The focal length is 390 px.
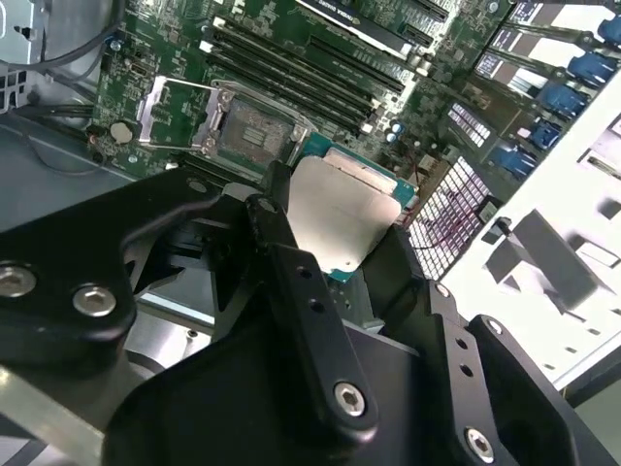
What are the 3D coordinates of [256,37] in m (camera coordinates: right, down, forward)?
(-0.043, -0.158, 0.313)

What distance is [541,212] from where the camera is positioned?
405 mm

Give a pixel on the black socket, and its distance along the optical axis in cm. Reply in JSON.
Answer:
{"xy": [248, 131], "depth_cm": 35.6}

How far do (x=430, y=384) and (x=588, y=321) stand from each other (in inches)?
21.09

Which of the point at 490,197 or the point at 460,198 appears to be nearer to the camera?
the point at 490,197

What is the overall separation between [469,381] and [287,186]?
0.273ft

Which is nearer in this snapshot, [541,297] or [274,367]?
[274,367]

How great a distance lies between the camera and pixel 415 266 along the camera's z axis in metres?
0.135

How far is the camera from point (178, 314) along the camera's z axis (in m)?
0.278

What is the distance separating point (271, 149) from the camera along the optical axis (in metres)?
0.364

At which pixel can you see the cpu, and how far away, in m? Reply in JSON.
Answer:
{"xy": [340, 215], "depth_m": 0.149}

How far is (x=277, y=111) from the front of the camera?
0.344 meters

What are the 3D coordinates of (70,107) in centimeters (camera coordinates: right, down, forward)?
(-22.6, -11.6, 35.9)

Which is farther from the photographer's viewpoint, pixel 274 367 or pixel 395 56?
pixel 395 56

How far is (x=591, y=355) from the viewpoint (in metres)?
0.527

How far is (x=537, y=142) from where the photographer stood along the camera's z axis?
234 mm

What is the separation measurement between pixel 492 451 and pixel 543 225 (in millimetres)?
358

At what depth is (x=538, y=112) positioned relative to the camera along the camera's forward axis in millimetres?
231

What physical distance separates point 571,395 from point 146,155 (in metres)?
2.238
